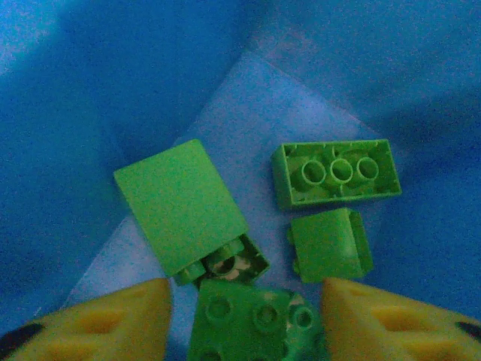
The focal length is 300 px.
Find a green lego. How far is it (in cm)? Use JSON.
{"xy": [314, 173], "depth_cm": 15.2}
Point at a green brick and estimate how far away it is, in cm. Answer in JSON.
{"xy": [189, 217], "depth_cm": 9.7}
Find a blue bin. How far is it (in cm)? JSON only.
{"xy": [411, 71], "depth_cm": 14.2}
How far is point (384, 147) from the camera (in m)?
0.160
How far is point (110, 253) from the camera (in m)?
0.137
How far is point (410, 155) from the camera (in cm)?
17.3
